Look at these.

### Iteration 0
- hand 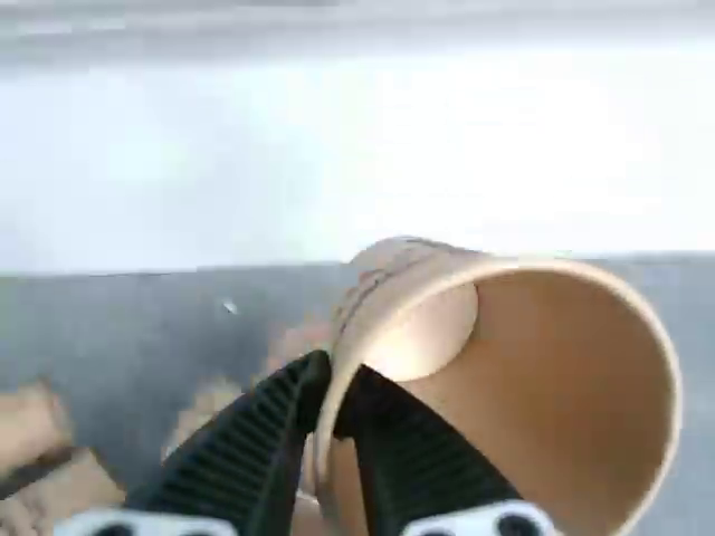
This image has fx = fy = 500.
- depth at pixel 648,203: 17.1 inches

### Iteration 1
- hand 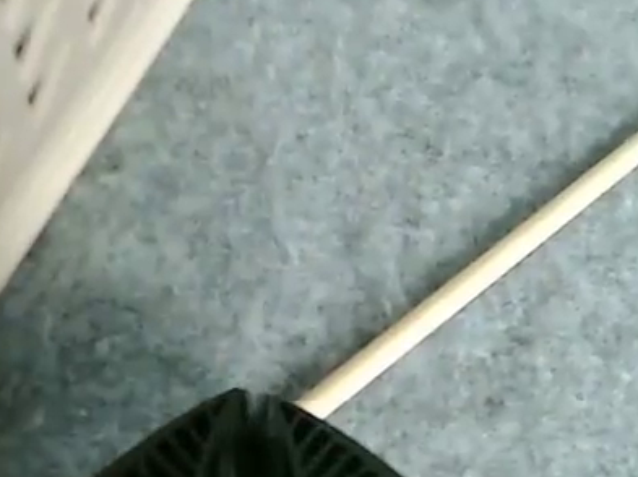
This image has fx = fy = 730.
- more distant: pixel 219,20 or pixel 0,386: pixel 219,20
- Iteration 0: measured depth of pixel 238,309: 17.6 inches
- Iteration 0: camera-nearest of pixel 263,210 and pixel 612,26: pixel 612,26

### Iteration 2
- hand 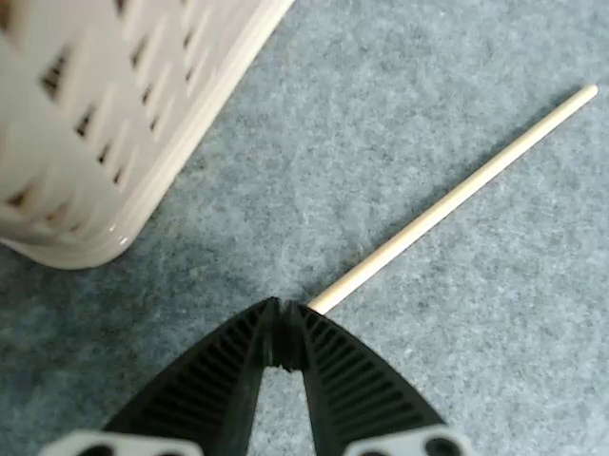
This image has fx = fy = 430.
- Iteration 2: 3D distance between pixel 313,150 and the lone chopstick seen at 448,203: 2.1 inches
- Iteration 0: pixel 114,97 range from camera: 14.1 inches
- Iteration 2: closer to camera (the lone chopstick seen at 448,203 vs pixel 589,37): the lone chopstick seen at 448,203
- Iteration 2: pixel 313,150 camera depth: 5.9 inches
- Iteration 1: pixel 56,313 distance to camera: 5.2 inches
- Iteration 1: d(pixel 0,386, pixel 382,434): 2.8 inches
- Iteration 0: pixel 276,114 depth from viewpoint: 14.5 inches
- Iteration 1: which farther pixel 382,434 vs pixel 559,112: pixel 559,112
